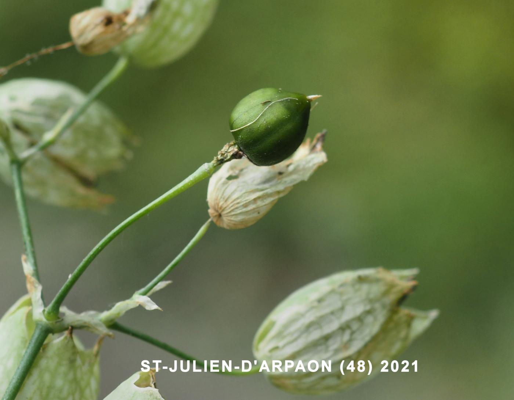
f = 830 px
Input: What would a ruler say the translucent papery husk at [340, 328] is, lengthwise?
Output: 17 millimetres
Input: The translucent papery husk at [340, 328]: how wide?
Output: 11 millimetres
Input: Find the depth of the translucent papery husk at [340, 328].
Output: 81 millimetres
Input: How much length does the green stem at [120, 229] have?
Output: 17 millimetres
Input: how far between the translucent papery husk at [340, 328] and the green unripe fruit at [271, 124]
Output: 26 millimetres
